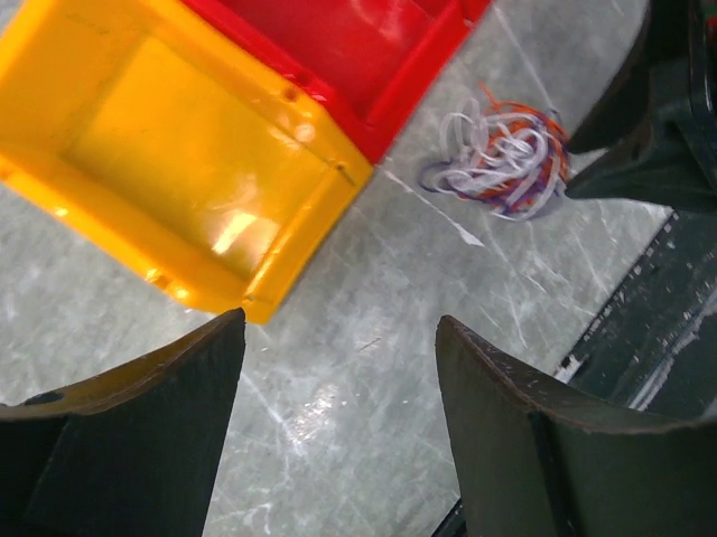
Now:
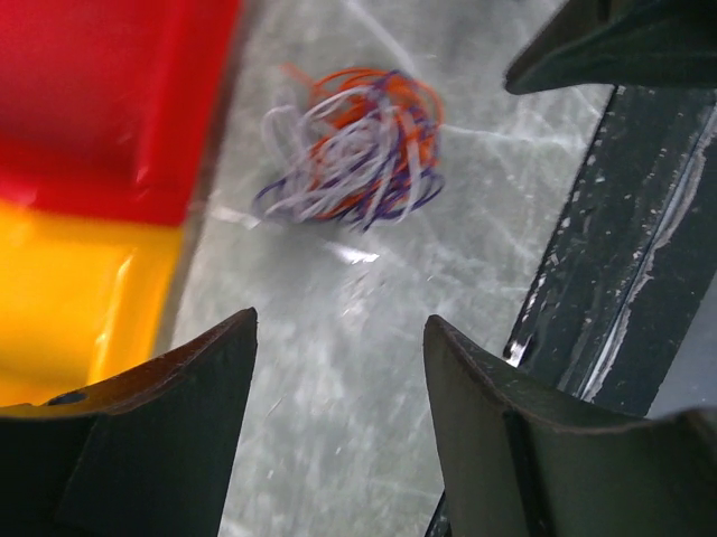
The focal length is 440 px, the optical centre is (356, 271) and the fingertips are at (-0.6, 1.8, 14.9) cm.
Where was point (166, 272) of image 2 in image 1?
[346, 200]
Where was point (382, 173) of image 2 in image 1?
[530, 174]
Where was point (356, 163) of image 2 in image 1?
[518, 158]
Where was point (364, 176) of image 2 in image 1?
[517, 172]
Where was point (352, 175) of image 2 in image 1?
[511, 165]
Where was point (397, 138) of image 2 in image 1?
[549, 152]
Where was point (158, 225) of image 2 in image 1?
[364, 157]
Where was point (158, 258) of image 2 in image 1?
[348, 185]
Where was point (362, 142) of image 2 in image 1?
[525, 147]
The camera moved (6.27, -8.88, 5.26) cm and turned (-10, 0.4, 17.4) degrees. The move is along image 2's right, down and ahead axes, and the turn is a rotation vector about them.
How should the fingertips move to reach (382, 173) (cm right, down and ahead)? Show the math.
Same point in image 1: (530, 174)
Lens distortion: small
Corrected for the turn = (530, 174) rotated by (10, -0.4, -17.4) degrees = (487, 39)
Shift in y = 39 − 173 = -134 px
Pixels from centre = 39 − 271 = -232 px
Depth = (focal length × move down − pixels from centre × move ahead) ÷ shift = (440 × (-8.88) − (-232) × 5.26) ÷ (-134) = (-3907.2 − (-1220.32)) ÷ (-134) = -2686.88 ÷ (-134) = 20.1 cm
Right of the camera = (x − centre x) × depth ÷ focal length = (382 − 356) × 20.1 ÷ 440 = 1.2 cm
Down from the camera = (y − centre y) × depth ÷ focal length = (173 − 271) × 20.1 ÷ 440 = -4.5 cm
Offset = (right, down, depth) − fingertips = (1.2, -4.5, 20.1) − (-0.6, 1.8, 14.9) = (1.8, -6.3, 5.2) cm
Would the fingertips close on that exact spot? no
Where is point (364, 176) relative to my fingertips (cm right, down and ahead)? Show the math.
Same point in image 1: (517, 172)
Lens distortion: small
Corrected for the turn = (517, 172) rotated by (10, -0.4, -17.4) degrees = (473, 41)
Shift in y = 41 − 176 = -135 px
Pixels from centre = 41 − 271 = -230 px
Depth = (focal length × move down − pixels from centre × move ahead) ÷ shift = (440 × (-8.88) − (-230) × 5.26) ÷ (-135) = (-3907.2 − (-1209.8)) ÷ (-135) = -2697.4 ÷ (-135) = 20.0 cm
Right of the camera = (x − centre x) × depth ÷ focal length = (364 − 356) × 20.0 ÷ 440 = 0.4 cm
Down from the camera = (y − centre y) × depth ÷ focal length = (176 − 271) × 20.0 ÷ 440 = -4.3 cm
Offset = (right, down, depth) − fingertips = (0.4, -4.3, 20.0) − (-0.6, 1.8, 14.9) = (1.0, -6.1, 5.1) cm
Would the fingertips close on that exact spot? no
